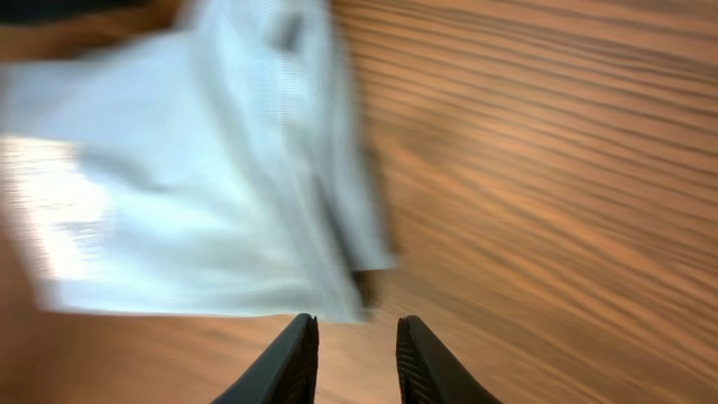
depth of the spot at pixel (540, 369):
219 millimetres.
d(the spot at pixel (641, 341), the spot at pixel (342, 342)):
176 millimetres.
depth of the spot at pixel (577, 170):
201 millimetres.
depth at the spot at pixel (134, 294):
266 millimetres.
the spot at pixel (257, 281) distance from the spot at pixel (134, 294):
100 millimetres.
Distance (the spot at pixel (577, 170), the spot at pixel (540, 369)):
121 millimetres.
